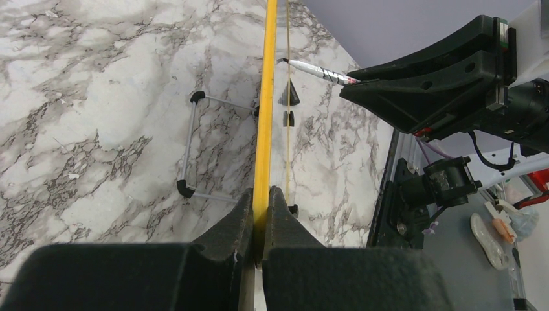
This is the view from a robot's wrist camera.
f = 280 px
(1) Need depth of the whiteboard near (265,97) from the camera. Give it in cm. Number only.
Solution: 13.8
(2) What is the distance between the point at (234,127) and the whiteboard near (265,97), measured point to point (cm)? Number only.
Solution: 29.0
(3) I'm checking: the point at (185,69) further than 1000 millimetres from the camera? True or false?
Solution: false
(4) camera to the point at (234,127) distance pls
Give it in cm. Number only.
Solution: 42.1
